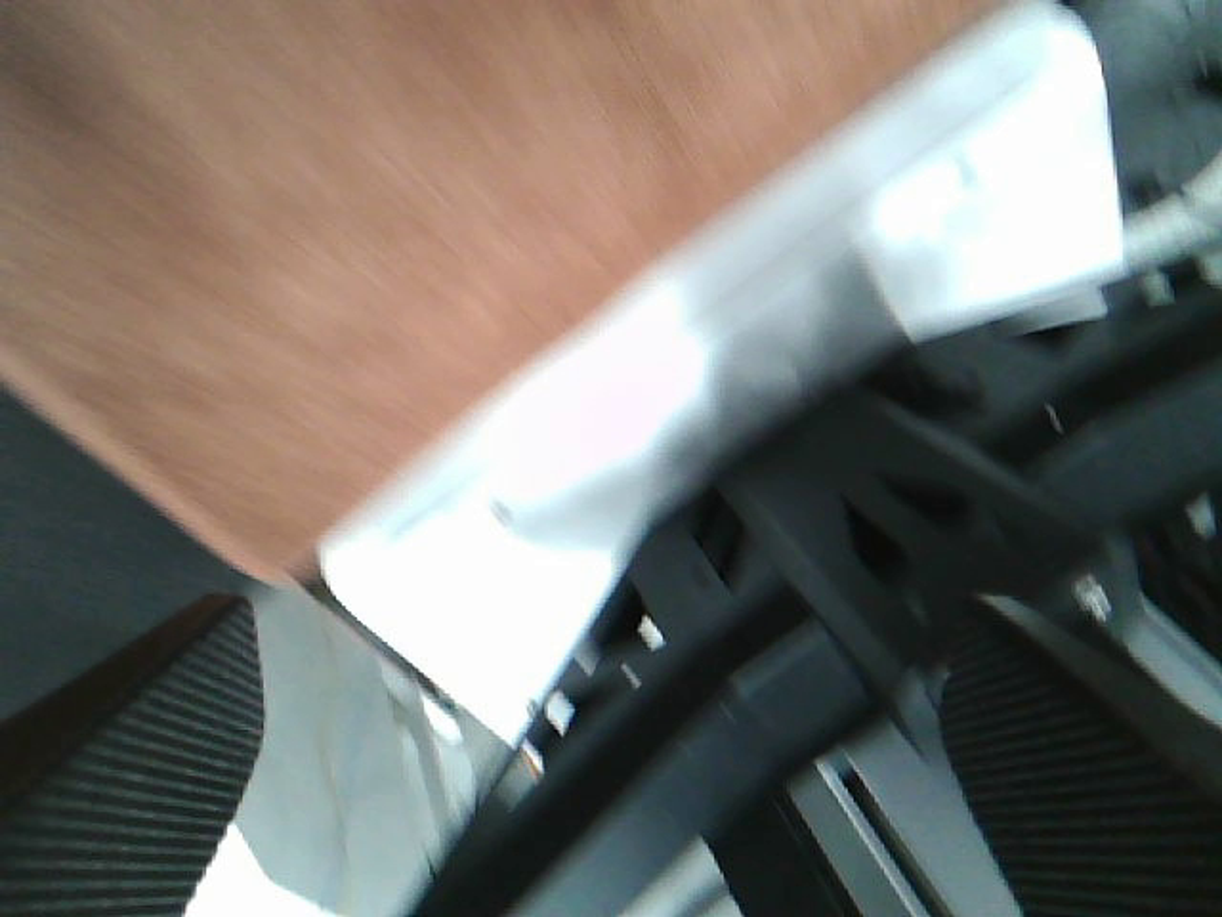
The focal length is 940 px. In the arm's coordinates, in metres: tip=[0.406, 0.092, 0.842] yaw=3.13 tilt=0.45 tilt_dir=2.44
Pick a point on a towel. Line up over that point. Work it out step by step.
Towel: at (380, 228)
Going straight down, the gripper lands at: (432, 287)
Error right in the picture ≈ -0.009 m
Error up in the picture ≈ 0.015 m
Picture right, in the arm's axes = (cos(yaw), sin(yaw)) = (cos(3.13), sin(3.13)) = (-1.000, 0.012)
Picture up, in the arm's axes = (-sin(yaw), cos(yaw)) = (-0.012, -1.000)
Move = error right × picture right + error up × picture up = -0.009 × (-1.000, 0.012) + 0.015 × (-0.012, -1.000) = (0.009, -0.015) m
Goal = tip + move = (0.406, 0.092) + (0.009, -0.015) = (0.415, 0.077) m
Distance to move = √(0.009² + (-0.015)²) = 0.017 m
Already lined up (within 0.02 m)? 0.017 < 0.02, so yes
